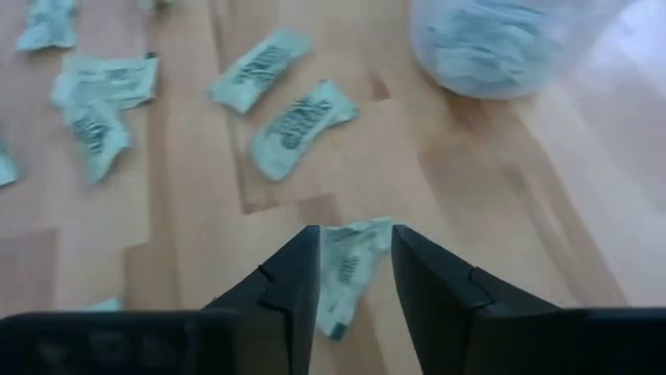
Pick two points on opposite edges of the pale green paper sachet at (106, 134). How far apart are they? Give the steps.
Physical size ≈ 2.6 cm
Edges: (77, 146), (124, 127)
Apparent size = √((124 − 77)² + (146 − 127)²) = 51 px
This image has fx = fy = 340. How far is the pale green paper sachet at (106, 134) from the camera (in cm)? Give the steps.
Depth = focal length × physical size / apparent size = 340 × 2.6 / 51 = 17.3 cm
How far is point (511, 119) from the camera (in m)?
0.171
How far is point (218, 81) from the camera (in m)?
0.192
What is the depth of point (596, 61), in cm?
18.3
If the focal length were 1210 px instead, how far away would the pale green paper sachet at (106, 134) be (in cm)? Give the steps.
Depth = focal length × physical size / apparent size = 1210 × 2.6 / 51 = 61.7 cm
